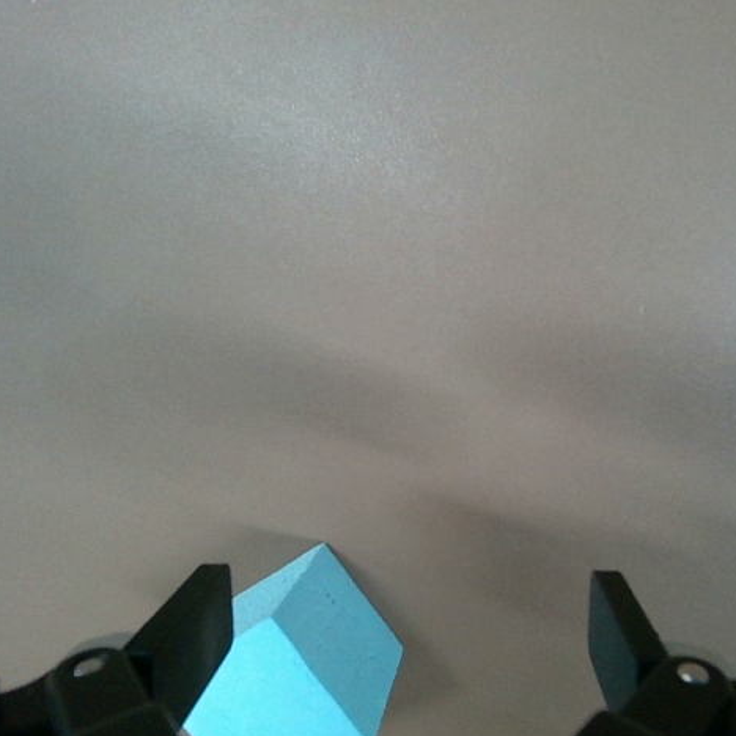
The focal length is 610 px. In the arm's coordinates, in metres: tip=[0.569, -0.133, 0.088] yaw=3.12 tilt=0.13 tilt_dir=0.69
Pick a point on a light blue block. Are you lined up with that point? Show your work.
Light blue block: pixel (307, 675)
Spot straight below the gripper: (446, 481)
Offset right in the picture ≈ -0.045 m
Offset up in the picture ≈ -0.051 m
Picture right, in the arm's axes = (cos(yaw), sin(yaw)) = (cos(3.12), sin(3.12)) = (-1.000, 0.022)
Picture up, in the arm's axes = (-sin(yaw), cos(yaw)) = (-0.022, -1.000)
Move = offset right · picture right + offset up · picture up = -0.045 · (-1.000, 0.022) + (-0.051) · (-0.022, -1.000) = (0.046, 0.050) m
New position = tip + move = (0.569, -0.133) + (0.046, 0.050) = (0.615, -0.083) m
Length of the move = √(0.046² + 0.050²) = 0.068 m
Lined up (within 0.02 m)? 0.068 ≥ 0.02, so no
